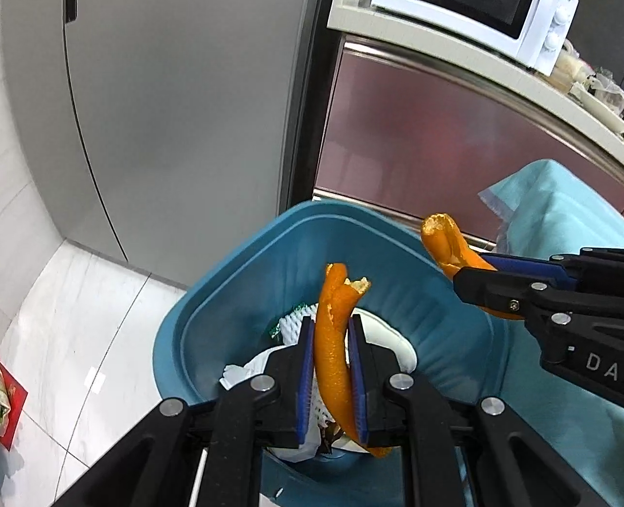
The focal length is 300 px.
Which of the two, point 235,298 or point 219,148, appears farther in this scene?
point 219,148

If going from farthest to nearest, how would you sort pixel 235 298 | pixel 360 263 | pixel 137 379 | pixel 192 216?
pixel 137 379 → pixel 192 216 → pixel 360 263 → pixel 235 298

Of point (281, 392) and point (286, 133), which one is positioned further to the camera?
point (286, 133)

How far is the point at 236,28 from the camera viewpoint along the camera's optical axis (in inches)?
12.97

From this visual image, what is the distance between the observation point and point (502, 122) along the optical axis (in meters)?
0.39

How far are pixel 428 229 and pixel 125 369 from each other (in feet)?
3.05

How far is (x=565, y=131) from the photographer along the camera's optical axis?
0.35 m

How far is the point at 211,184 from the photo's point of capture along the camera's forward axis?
1.821 feet

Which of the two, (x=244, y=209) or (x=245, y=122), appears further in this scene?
(x=244, y=209)

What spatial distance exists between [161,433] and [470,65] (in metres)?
0.51

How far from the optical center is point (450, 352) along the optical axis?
0.23 metres

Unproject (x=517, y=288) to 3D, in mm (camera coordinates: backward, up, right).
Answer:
(-116, -17, 96)

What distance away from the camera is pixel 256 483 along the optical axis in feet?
0.16

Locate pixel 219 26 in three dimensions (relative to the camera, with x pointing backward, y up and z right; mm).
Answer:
(-328, 325, -139)

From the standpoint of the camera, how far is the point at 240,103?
0.42 m

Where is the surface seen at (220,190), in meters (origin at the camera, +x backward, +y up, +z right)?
(-0.563, 0.123, -0.181)

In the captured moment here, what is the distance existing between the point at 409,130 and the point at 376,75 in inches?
4.31

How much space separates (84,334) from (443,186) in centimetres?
110.7

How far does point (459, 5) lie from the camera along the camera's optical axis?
38.7 centimetres

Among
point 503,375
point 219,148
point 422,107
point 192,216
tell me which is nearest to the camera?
point 503,375

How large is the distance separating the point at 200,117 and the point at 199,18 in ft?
0.57

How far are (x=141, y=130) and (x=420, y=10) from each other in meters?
0.60

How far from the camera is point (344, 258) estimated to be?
0.26m
